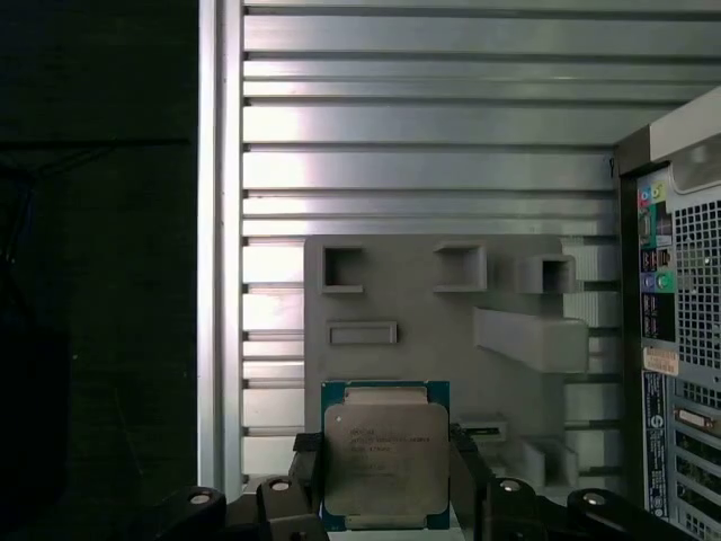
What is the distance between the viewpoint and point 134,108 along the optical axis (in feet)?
3.918

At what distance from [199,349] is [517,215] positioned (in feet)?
0.961

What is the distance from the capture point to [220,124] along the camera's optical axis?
14.99 inches

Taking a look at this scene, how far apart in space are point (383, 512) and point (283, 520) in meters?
0.070

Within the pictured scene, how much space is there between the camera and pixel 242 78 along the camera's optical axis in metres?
0.385

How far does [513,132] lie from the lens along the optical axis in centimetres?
38.6

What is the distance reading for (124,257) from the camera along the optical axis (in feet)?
3.885

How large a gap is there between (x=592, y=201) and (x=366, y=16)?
253 mm

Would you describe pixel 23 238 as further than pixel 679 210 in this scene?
Yes

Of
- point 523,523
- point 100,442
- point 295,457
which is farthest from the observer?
point 100,442

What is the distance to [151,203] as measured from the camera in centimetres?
119.0

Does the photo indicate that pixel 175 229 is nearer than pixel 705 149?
No

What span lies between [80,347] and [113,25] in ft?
2.869

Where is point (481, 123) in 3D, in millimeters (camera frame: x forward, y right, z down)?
(385, 107, -131)

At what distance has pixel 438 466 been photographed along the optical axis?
0.152 meters

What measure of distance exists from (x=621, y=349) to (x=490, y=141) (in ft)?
0.680

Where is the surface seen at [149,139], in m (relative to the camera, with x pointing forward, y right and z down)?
(1.194, -0.562, -0.366)

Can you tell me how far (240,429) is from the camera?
1.227 feet

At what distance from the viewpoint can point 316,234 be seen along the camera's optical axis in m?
0.374

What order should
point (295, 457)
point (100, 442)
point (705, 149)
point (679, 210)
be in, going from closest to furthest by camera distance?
point (295, 457) < point (705, 149) < point (679, 210) < point (100, 442)

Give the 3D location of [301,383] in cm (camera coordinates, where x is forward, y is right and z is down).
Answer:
(37.7, -4.8, 9.1)

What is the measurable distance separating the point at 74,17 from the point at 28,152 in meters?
0.391

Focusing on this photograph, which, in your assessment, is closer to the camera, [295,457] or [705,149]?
[295,457]
